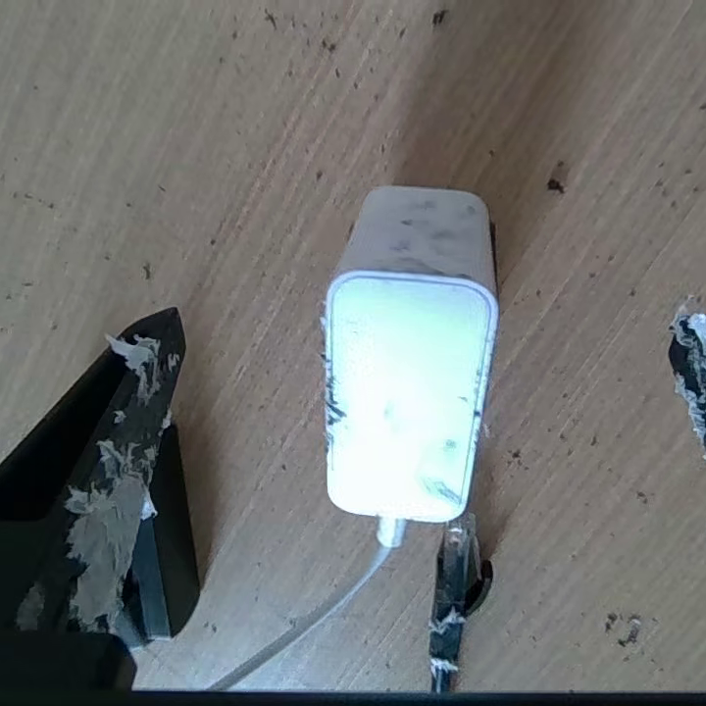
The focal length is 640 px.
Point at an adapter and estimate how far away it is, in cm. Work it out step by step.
Location: (412, 391)
Opposite edges: (325, 346), (490, 361)
Span in pixels = √((490 − 325)² + (361 − 346)²) = 166 px
True span ≈ 2.8 cm
Depth = focal length × true span ÷ span in pixels = 640 × 2.8 ÷ 166 = 10.8 cm
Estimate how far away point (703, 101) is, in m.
0.147
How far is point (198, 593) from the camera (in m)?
0.193
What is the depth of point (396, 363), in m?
0.110
